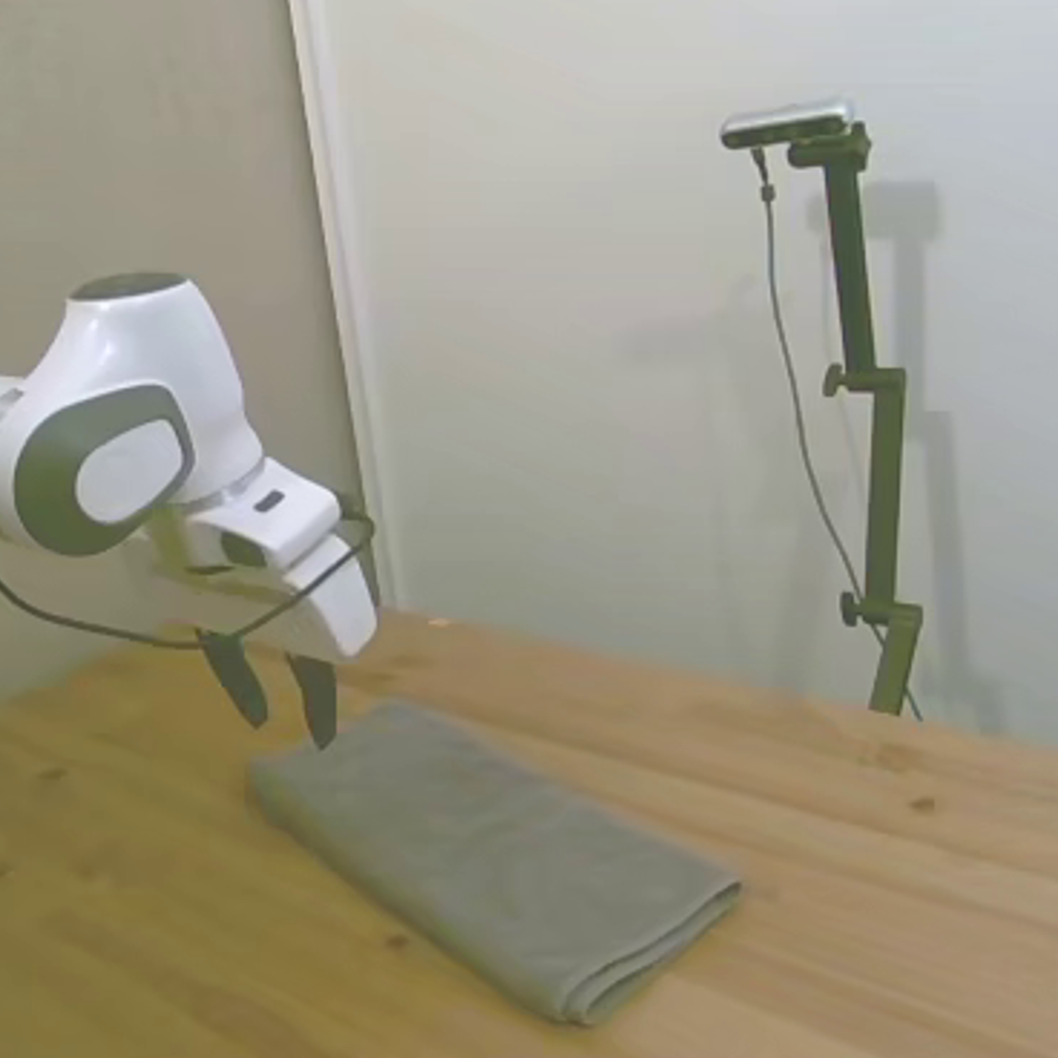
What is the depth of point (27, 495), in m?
0.584
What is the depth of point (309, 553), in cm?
68.8
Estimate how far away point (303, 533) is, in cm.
67.6
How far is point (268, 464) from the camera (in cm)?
72.0
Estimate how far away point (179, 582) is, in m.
0.769
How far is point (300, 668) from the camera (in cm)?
75.1
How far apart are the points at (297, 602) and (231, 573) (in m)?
0.057
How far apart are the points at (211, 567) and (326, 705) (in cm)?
14.1
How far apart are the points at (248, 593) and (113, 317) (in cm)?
20.3
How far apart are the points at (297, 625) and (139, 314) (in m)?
0.219
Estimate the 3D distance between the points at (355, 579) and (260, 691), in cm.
16.7
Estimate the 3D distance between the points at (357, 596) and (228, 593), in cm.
9.6
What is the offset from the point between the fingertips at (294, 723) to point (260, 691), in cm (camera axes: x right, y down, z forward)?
-2.5, -2.2, 0.3
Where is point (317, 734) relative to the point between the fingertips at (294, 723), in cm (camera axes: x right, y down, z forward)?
1.9, 0.1, -2.8
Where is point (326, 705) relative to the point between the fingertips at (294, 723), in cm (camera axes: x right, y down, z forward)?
2.5, -1.9, -2.8
